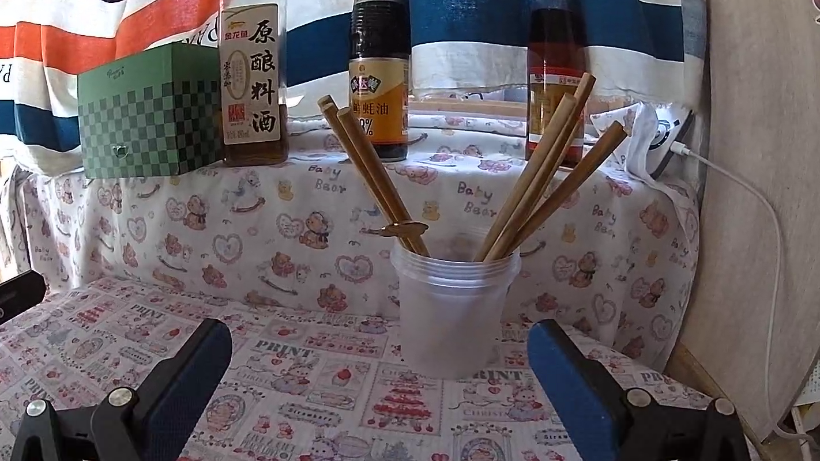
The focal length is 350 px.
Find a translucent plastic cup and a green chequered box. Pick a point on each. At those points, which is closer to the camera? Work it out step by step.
Translucent plastic cup: at (452, 304), depth ≈ 22.8 cm
Green chequered box: at (151, 117), depth ≈ 28.9 cm
Depths: 22.8 < 28.9
Closer to the camera: translucent plastic cup
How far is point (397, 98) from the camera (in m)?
0.322
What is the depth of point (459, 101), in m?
0.434
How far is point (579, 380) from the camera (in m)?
0.072
